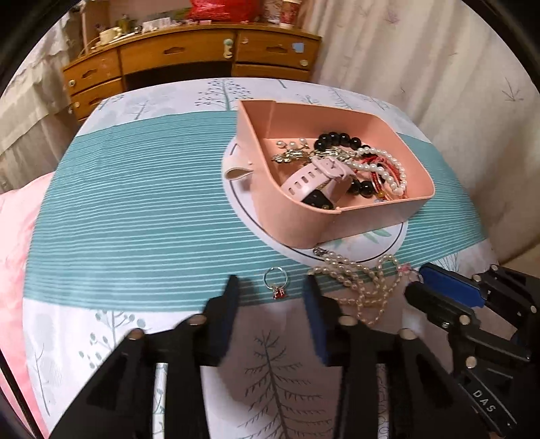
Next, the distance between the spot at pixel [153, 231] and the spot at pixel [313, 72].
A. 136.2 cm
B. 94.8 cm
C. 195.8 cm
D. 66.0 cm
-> B.
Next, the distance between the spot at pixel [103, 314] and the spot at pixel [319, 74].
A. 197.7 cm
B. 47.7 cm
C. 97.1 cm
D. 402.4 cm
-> C.
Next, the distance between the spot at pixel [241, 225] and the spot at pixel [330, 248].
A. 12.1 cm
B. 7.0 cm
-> B.
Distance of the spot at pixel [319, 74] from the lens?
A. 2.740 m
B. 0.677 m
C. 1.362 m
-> B.
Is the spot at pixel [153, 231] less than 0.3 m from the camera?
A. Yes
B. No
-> A.
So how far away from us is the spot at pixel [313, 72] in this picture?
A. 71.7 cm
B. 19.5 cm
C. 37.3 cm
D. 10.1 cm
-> A.
